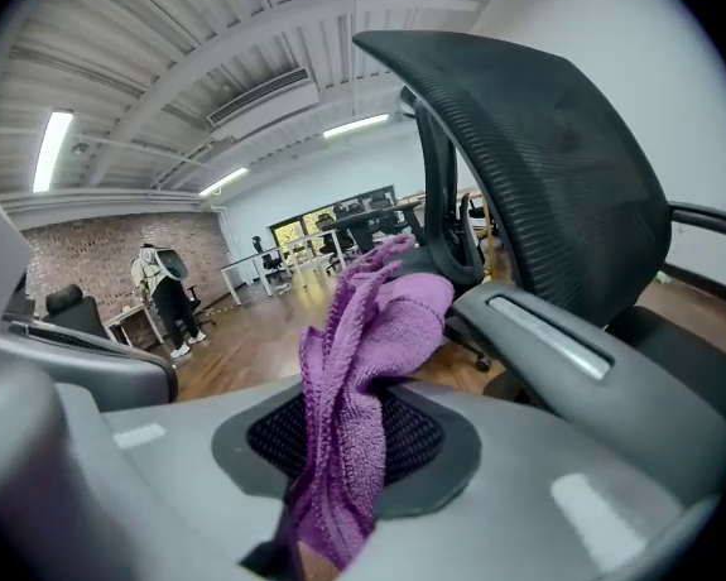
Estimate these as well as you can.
From where this photo was taken, how far away is the point at x=268, y=188? A rough figure will do. Reply in plain English.
About 4.1 m.
The point at x=317, y=205 is how far from the camera? A rough figure will do. Reply in plain English.
Estimated at 4.4 m.
I'm trying to tell which is farther from the camera, the point at x=274, y=128 or the point at x=169, y=305. Reply in plain English.
The point at x=274, y=128 is the farther one.
What's the z-distance of the point at x=361, y=200 from the camera? A rough figure will do. Reply in plain English.
The point at x=361, y=200 sits about 4.4 m away.
The point at x=283, y=370 and the point at x=268, y=188: distance? A rough figure will do. Reply in plain English.
They're about 4.6 m apart.
does the point at x=283, y=370 exceed 2 m in distance from the camera
(yes/no)
No
